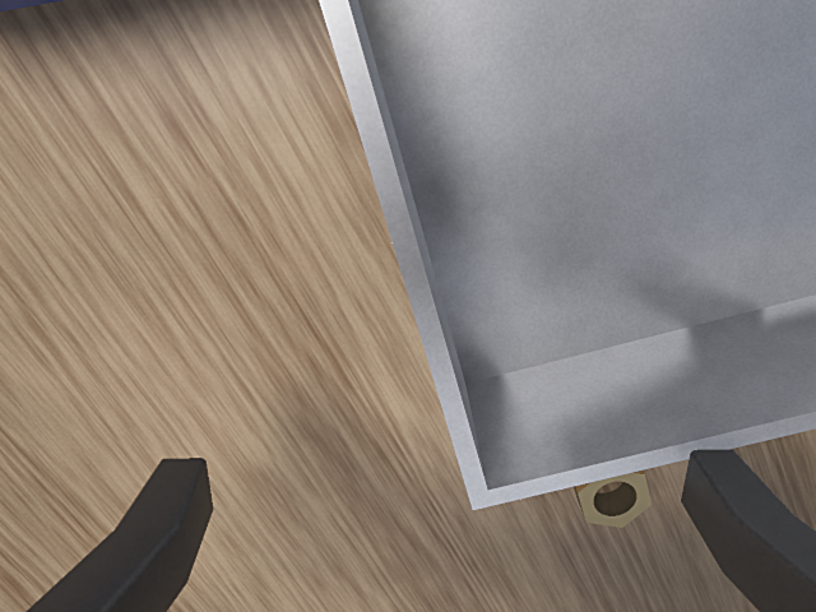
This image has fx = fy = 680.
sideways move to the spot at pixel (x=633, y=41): right by 0.043 m
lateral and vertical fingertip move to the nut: right by 0.054 m; down by 0.050 m
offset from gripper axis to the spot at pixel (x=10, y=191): left by 0.102 m; up by 0.043 m
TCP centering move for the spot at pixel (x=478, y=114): right by 0.009 m; up by 0.061 m
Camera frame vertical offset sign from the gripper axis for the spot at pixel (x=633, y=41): up
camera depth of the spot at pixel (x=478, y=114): 0.156 m
